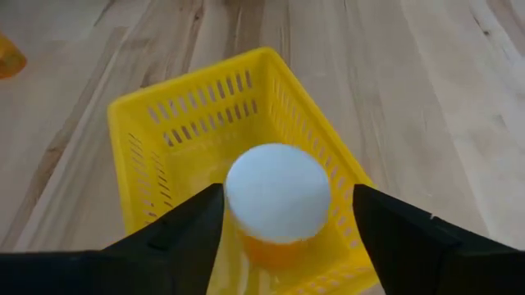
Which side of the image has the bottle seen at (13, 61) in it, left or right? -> left
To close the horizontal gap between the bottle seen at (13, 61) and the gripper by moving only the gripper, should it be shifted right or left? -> left
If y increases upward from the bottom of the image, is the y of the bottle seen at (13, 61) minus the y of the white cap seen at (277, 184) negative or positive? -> positive
